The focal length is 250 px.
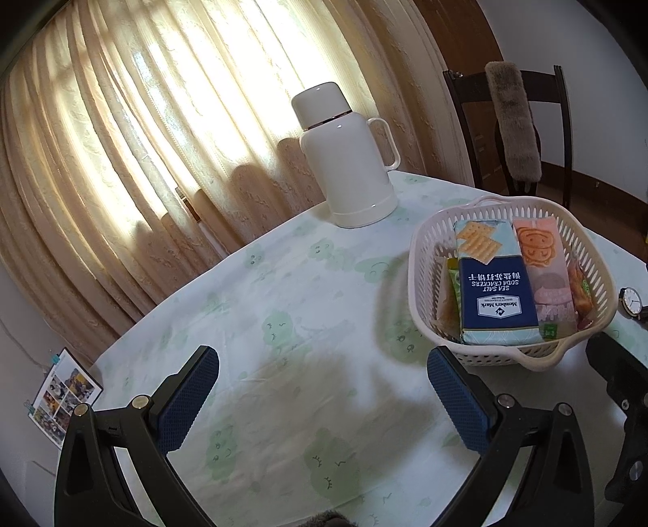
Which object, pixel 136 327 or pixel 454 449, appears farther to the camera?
pixel 136 327

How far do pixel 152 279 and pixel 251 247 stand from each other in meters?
0.615

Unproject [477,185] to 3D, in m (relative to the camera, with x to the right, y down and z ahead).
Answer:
(0.546, -0.316, 0.714)

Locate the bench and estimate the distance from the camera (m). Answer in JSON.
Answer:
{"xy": [283, 324], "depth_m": 0.309}

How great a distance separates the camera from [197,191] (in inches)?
31.35

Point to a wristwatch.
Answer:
[632,302]

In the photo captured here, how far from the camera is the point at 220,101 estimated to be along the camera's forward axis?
2.166 feet

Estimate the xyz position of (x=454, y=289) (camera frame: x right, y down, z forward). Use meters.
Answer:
(0.098, 0.011, 0.167)

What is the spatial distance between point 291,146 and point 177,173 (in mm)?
444

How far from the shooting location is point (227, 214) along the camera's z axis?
79.9 cm

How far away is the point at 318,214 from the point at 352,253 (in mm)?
181

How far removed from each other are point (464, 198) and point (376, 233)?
166 mm

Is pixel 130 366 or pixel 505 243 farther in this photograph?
pixel 130 366

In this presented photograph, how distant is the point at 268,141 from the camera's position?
78.9 cm

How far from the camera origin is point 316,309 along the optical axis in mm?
305

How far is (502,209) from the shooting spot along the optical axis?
0.637ft

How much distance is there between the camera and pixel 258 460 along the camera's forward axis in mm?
176

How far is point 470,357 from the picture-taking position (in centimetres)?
13.0

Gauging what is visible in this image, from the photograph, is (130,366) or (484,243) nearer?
(484,243)
